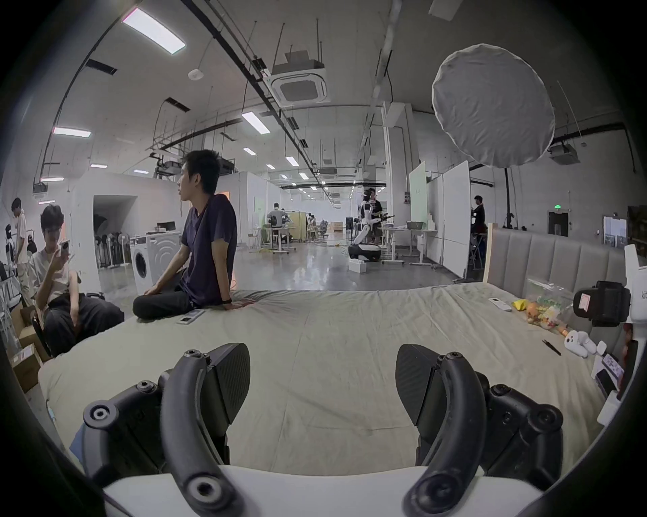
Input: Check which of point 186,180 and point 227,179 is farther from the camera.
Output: Point 227,179.
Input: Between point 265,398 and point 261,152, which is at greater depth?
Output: Point 261,152.
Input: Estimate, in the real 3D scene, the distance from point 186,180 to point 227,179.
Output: 22.9 ft.
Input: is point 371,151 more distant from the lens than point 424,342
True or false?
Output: True.
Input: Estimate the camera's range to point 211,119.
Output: 13.3 ft.
